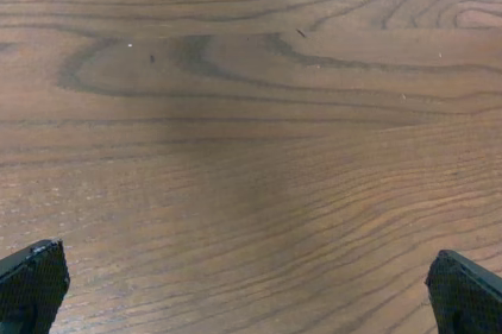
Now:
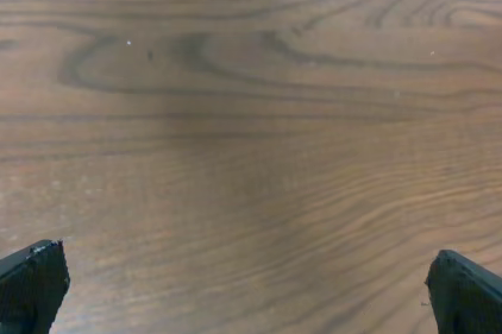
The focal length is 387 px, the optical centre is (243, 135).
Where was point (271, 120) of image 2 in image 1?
[276, 124]
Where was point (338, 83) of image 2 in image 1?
[344, 86]
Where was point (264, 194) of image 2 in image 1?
[269, 200]
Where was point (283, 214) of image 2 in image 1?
[289, 220]
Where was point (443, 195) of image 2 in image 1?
[451, 200]
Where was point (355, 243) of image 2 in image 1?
[362, 250]
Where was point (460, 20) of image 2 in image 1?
[468, 21]
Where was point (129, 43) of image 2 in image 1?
[130, 45]
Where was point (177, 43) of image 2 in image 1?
[180, 45]
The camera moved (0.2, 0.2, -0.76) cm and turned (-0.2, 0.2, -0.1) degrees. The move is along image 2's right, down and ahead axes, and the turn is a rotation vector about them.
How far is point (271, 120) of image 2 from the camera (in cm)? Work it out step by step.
Match in image 1: (276, 124)
Lens distortion: small
Corrected for the turn = (276, 124) rotated by (0.2, -0.2, 0.1) degrees = (275, 123)
Disparity in x = 275 - 271 = 4 px, too small to triangulate
Estimated depth ≈ 32.2 cm
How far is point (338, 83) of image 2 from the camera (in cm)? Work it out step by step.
Match in image 1: (344, 86)
Lens distortion: small
Corrected for the turn = (344, 86) rotated by (0.2, -0.2, 0.1) degrees = (343, 85)
Disparity in x = 343 - 338 = 5 px, too small to triangulate
Estimated depth ≈ 34.8 cm
